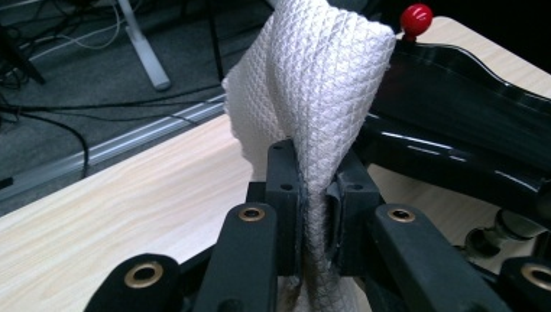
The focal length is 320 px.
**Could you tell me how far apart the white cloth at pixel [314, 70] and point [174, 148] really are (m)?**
~0.345 m

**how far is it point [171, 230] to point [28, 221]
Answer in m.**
~0.161 m

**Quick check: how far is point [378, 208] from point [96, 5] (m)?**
~2.040 m

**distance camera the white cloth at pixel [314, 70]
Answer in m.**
~0.088 m

